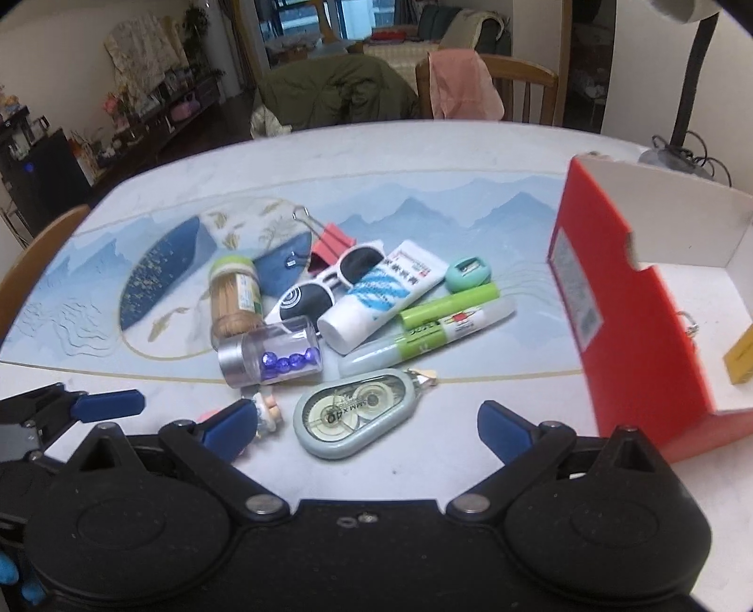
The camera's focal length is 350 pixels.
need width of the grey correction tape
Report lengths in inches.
1.8in
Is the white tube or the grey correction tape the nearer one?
The grey correction tape
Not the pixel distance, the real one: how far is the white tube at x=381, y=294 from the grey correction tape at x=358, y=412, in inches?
3.5in
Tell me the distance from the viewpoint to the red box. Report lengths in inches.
6.7in
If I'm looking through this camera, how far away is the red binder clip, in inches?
12.5in
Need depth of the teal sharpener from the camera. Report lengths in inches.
10.9in
